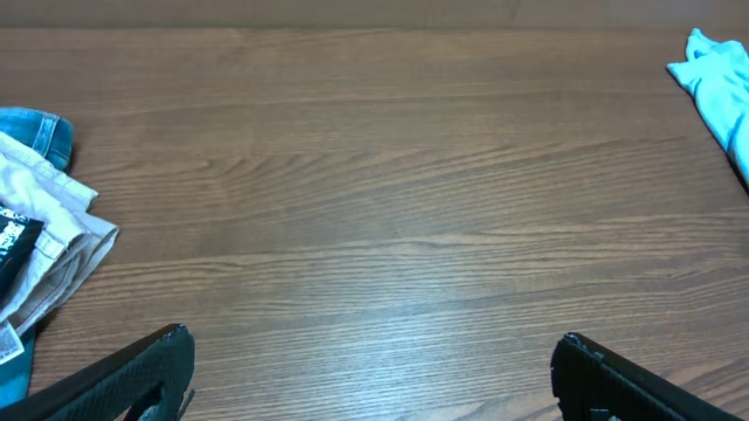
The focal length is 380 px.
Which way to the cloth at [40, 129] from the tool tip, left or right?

I'd say left.

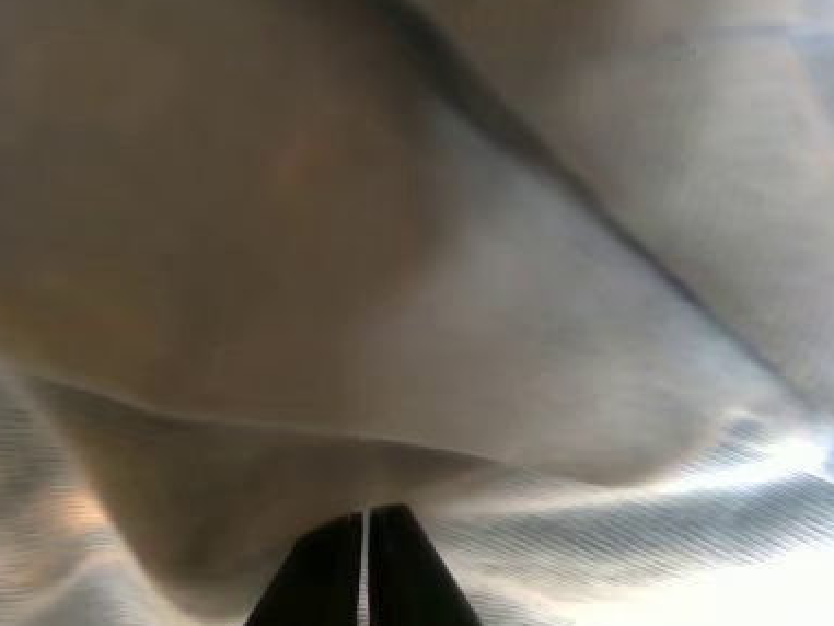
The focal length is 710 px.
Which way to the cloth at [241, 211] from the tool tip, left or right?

I'd say left.

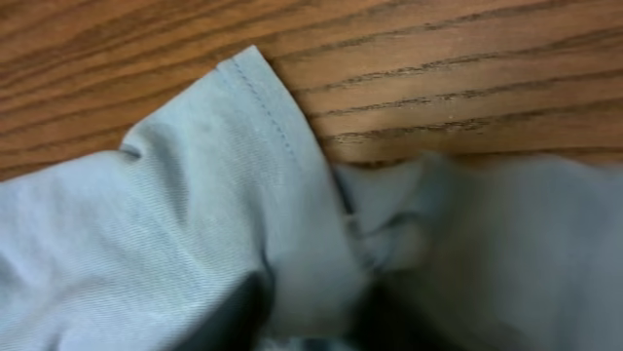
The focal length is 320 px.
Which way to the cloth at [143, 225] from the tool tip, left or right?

I'd say left.

